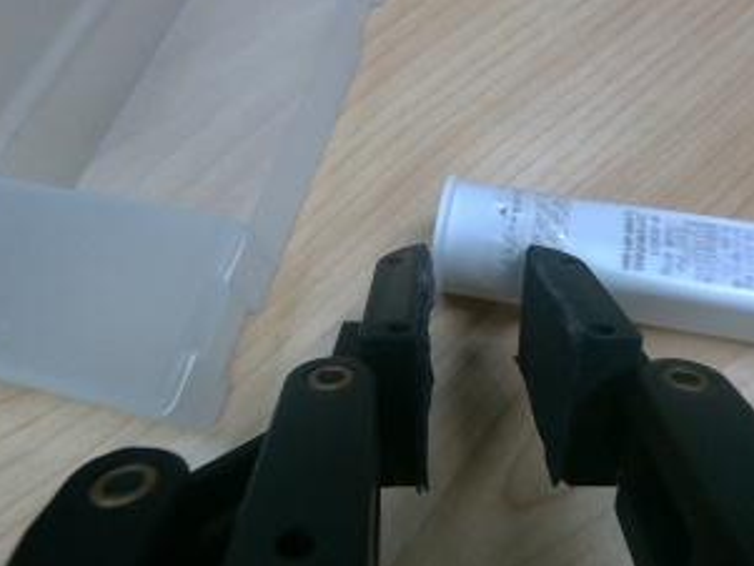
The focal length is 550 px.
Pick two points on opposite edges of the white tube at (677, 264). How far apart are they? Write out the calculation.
Real span ≈ 2.4 cm
Edges: (669, 326), (685, 214)
Span in the image = √((685 - 669)² + (326 - 214)²) = 113 px
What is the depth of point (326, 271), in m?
0.135
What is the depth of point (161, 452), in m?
0.062
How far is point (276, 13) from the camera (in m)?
0.175
